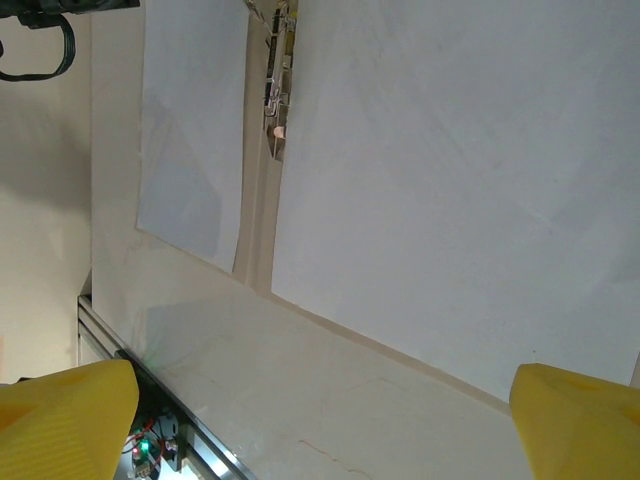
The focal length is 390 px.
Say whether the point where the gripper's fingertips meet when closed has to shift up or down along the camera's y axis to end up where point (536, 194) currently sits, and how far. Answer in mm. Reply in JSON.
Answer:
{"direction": "up", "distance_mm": 53}

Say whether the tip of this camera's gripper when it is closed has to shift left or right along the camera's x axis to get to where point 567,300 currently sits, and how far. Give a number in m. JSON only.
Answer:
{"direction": "right", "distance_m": 0.101}

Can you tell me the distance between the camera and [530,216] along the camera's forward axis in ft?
0.551

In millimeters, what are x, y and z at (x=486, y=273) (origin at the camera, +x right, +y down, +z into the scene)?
(79, 16, 183)

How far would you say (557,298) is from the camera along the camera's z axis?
16.3cm

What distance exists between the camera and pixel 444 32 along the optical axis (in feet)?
0.623

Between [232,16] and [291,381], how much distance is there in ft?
0.955

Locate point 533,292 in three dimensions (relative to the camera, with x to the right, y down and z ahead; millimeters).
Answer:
(93, 23, 169)

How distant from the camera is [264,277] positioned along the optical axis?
306mm

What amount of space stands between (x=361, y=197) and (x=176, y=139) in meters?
0.249

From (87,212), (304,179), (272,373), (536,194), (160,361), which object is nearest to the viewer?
(536,194)

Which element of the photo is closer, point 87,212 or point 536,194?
point 536,194

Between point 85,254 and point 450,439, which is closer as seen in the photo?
point 450,439

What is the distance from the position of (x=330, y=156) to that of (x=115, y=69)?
0.420 m

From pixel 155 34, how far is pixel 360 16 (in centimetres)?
29.5

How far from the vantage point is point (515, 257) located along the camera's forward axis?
0.173m

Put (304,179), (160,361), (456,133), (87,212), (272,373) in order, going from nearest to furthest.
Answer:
(456,133) < (304,179) < (272,373) < (160,361) < (87,212)

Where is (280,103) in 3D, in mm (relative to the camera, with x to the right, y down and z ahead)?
(-26, -94, 271)

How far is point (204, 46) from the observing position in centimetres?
34.8

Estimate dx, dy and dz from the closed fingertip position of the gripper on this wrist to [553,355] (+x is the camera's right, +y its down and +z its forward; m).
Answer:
(0.099, 0.015, 0.071)

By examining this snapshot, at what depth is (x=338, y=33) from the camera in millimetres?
237

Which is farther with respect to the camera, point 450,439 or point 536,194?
point 450,439

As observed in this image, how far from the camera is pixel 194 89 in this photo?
36.6 centimetres

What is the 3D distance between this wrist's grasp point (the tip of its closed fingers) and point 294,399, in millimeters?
215

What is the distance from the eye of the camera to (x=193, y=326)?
396mm

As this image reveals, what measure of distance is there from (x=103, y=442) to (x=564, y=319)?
16.8cm

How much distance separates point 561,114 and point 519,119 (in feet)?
0.053
